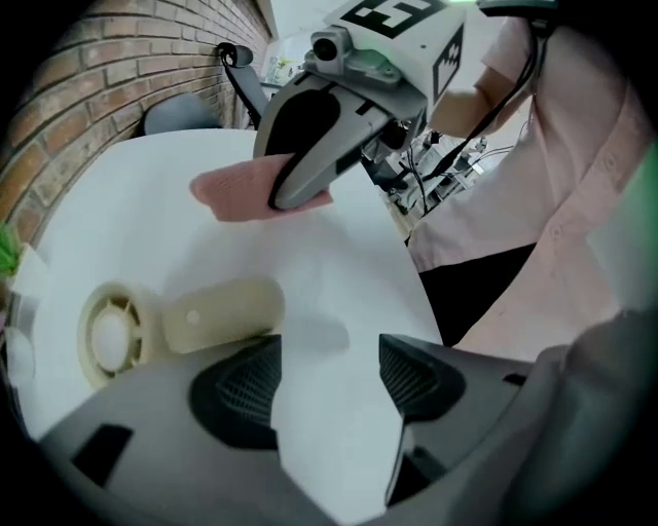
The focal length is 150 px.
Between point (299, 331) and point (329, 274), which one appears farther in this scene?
point (329, 274)

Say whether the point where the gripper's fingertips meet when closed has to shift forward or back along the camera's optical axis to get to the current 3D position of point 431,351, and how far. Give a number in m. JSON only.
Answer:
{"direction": "back", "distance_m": 0.053}

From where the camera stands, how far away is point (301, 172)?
0.324ft

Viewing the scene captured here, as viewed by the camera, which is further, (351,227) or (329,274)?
(351,227)

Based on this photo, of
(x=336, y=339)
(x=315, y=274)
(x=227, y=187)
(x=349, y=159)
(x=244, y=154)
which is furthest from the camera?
(x=244, y=154)

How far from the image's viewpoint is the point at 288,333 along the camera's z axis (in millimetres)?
112

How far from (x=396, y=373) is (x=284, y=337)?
82 mm

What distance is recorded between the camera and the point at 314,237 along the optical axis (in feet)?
0.540

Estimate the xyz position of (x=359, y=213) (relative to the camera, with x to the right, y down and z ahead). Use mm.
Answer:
(41, -68, 214)

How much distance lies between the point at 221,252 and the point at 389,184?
130.3 cm

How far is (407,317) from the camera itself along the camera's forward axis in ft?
0.525

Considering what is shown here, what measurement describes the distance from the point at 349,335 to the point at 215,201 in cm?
14.4

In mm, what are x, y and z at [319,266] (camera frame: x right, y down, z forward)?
(-11, 6, 151)

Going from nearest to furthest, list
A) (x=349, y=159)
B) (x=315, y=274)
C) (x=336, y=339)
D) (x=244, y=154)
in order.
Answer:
1. (x=349, y=159)
2. (x=336, y=339)
3. (x=315, y=274)
4. (x=244, y=154)

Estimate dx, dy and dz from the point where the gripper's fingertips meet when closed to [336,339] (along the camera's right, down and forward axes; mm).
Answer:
(-3, 14, 13)

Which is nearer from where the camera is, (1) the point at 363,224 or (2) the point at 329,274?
(2) the point at 329,274

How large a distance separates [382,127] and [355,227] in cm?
12.2

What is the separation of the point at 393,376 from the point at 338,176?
14.0 cm

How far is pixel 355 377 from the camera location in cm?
11.2

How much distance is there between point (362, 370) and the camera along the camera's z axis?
0.117m

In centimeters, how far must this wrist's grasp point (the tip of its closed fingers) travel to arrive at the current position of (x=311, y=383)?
4.8

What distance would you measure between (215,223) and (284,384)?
0.511 feet

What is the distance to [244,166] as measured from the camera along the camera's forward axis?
0.271 ft

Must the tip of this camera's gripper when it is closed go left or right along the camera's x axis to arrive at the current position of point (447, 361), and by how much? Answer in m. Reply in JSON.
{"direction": "right", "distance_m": 0.038}

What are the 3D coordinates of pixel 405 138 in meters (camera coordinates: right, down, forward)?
(0.061, -0.100, 0.099)

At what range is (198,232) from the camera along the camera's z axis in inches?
4.72

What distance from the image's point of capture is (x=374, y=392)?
0.358ft
